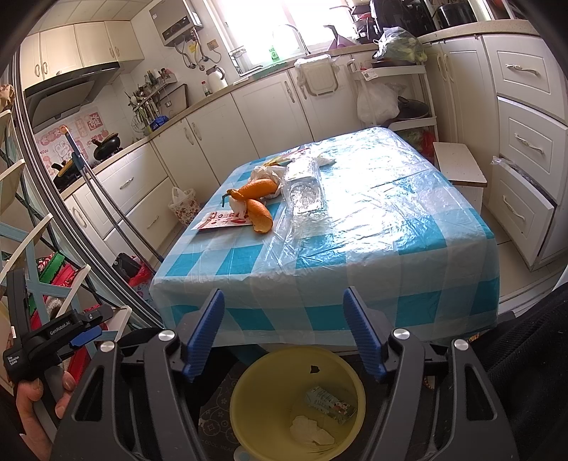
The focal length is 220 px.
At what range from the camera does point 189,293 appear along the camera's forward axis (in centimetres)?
29.3

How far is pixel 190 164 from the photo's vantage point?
1455 mm

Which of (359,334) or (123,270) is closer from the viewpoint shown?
(359,334)

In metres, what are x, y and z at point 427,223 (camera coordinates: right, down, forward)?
(0.167, -0.016, 0.214)

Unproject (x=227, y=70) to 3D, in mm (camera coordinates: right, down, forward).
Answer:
(-472, -1407, 1395)

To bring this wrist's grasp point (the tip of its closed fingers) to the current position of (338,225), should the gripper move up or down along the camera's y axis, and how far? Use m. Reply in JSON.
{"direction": "up", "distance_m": 0.053}

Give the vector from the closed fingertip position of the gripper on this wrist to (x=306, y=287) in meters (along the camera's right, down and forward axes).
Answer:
(0.024, 0.018, 0.106)

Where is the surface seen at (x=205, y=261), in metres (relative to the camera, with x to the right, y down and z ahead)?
(-0.121, 0.037, 0.318)

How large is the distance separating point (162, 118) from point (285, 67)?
1.02m

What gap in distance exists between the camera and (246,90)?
1081mm

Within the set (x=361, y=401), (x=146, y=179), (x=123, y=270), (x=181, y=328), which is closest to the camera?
(x=181, y=328)

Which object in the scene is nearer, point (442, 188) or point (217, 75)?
point (442, 188)

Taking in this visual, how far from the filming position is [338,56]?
850mm

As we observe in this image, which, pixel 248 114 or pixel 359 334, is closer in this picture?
pixel 359 334

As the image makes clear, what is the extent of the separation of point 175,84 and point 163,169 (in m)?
0.87

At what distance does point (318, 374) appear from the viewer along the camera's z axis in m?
0.40

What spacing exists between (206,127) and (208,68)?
0.75m

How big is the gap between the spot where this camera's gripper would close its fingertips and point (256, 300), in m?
0.14

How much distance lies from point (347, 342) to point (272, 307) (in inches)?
4.71

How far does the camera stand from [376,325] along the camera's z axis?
0.08 m

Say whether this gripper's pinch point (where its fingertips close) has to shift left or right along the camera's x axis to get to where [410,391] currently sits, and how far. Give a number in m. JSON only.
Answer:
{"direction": "right", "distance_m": 0.037}

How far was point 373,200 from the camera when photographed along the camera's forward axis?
292 millimetres

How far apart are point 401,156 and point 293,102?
3.218 feet

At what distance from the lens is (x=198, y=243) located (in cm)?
37.5

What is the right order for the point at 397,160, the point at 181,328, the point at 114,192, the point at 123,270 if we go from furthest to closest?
1. the point at 114,192
2. the point at 123,270
3. the point at 397,160
4. the point at 181,328

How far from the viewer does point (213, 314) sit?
3.94 inches

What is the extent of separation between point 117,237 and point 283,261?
1.27 meters
